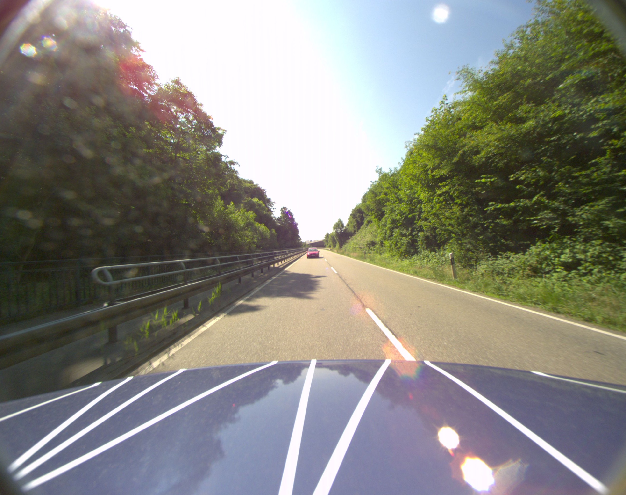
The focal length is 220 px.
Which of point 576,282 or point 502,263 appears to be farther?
point 502,263

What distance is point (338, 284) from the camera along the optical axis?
9.83 meters

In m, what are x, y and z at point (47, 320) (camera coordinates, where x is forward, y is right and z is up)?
(4.98, -6.05, -1.60)

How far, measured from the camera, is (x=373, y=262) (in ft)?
65.2

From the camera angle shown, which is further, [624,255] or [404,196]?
[404,196]

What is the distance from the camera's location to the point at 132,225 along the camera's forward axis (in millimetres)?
16509

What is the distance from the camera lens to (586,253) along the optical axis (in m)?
5.46

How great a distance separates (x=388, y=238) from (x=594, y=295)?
14.4 m

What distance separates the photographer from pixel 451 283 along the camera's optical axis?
8.63 metres

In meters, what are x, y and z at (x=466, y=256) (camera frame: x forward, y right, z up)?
(9.61, 6.66, -0.28)

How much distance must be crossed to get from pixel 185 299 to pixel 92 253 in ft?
38.1

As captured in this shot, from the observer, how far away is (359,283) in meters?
9.81

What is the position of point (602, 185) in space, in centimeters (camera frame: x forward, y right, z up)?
(509, 669, 148)

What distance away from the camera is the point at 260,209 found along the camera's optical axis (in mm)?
66931

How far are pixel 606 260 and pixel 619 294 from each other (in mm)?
941

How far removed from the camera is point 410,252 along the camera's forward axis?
55.3ft

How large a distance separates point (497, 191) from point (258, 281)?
10.5 m

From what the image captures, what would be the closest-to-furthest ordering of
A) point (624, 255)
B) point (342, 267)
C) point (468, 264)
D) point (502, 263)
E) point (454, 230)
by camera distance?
point (624, 255)
point (502, 263)
point (468, 264)
point (454, 230)
point (342, 267)

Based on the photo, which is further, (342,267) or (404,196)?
(342,267)

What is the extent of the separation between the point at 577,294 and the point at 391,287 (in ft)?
15.4

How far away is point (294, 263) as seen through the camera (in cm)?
2376

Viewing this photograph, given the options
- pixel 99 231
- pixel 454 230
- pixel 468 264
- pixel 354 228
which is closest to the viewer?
pixel 468 264

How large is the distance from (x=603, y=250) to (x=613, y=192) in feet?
4.68
